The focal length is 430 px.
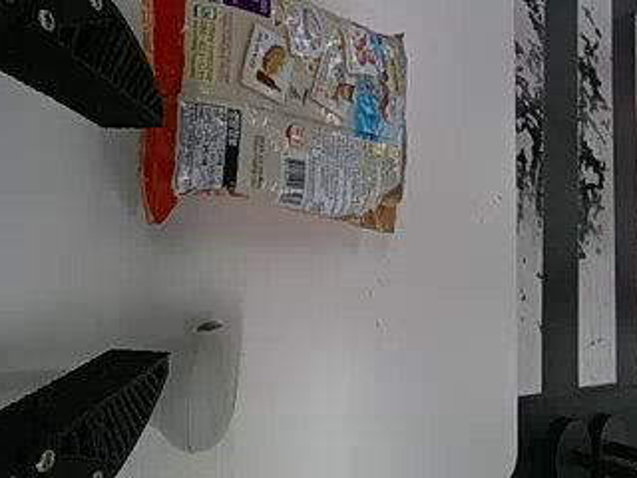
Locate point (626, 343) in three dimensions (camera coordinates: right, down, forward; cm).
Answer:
(169.9, 57.8, 234.6)

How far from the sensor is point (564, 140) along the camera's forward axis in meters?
2.097

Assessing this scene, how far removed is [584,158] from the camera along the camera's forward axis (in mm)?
2199

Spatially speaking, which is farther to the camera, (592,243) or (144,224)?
(592,243)

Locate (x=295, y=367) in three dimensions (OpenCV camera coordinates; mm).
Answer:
(-18, 100, 336)

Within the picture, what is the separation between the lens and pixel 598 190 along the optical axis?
2.263 metres

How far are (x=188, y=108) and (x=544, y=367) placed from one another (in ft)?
6.727

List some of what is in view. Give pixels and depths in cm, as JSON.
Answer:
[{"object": "barcode", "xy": [291, 182], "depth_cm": 28.7}, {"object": "snack bag", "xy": [319, 128], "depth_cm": 29.8}]

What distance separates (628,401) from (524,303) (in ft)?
3.699

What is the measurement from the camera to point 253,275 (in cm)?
32.1

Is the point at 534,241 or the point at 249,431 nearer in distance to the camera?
the point at 249,431

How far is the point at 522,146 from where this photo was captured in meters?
1.883

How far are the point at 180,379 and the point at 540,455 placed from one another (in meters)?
2.037

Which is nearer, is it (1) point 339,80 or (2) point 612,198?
(1) point 339,80

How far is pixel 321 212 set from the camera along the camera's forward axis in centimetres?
30.8

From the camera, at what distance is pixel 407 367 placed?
0.400 m

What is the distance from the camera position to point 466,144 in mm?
471

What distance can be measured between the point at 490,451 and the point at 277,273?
0.321 m
